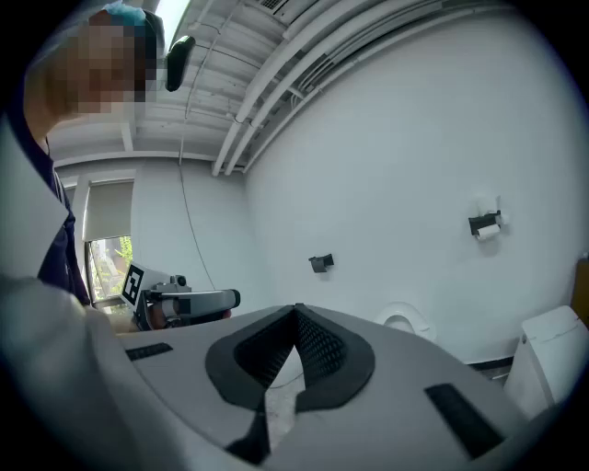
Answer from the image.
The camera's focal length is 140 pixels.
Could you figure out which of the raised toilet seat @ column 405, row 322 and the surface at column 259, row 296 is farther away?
surface at column 259, row 296
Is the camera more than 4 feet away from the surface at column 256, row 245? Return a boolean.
true
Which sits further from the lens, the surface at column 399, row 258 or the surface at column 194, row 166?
surface at column 194, row 166
